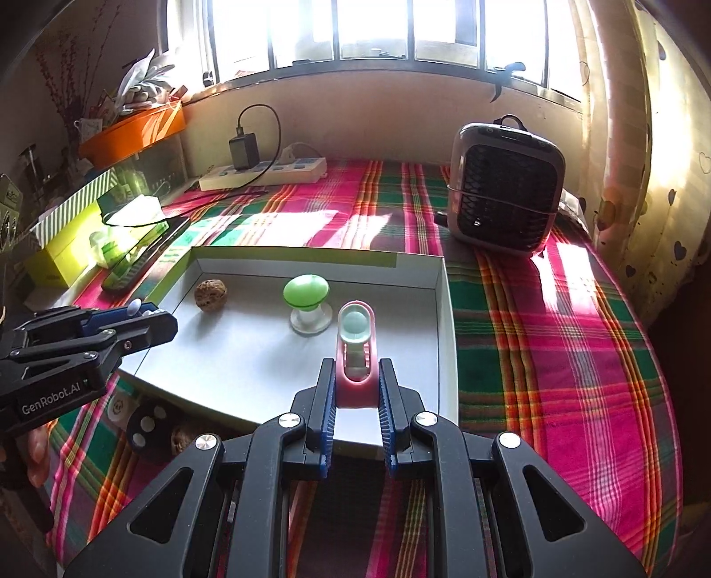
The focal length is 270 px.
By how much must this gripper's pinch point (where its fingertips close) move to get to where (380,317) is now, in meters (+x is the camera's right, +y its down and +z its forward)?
(0.020, -0.022, 0.082)

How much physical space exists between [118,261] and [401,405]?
1.410 ft

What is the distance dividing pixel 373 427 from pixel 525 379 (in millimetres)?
115

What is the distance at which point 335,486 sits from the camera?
12.7 cm

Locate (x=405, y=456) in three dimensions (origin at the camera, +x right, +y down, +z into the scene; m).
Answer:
(0.015, 0.044, 0.067)

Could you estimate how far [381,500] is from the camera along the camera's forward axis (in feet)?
0.392

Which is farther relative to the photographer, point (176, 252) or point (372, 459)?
point (176, 252)

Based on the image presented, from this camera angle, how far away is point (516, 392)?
0.519 ft

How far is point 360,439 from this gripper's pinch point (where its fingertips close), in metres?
0.049

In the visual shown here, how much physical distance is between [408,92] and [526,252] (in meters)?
0.378

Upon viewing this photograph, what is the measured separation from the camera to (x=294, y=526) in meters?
0.109

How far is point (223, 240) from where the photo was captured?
1.013 ft

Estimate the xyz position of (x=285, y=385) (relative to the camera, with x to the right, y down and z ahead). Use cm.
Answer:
(-4.6, 5.8, 17.3)

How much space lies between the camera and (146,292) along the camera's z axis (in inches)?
9.89

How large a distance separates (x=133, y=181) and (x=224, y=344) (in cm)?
49.6

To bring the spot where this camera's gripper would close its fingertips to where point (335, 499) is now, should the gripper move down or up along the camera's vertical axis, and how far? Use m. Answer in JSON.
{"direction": "down", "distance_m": 0.074}

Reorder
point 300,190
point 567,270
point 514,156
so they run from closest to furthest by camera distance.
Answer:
point 514,156 < point 567,270 < point 300,190

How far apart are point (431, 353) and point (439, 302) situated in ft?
0.140

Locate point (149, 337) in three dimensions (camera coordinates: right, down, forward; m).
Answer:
(-0.114, 0.022, 0.121)

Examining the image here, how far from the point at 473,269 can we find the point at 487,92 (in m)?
0.396

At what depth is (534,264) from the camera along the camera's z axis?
256 mm

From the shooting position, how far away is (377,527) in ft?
0.355

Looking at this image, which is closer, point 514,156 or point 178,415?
point 178,415

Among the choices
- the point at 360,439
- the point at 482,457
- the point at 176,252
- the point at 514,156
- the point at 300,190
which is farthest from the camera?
the point at 300,190

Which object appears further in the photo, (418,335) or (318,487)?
(418,335)

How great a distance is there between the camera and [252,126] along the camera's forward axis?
0.478 m

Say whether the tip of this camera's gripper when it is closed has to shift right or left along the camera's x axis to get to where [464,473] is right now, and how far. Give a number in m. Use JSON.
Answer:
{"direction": "right", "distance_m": 0.026}
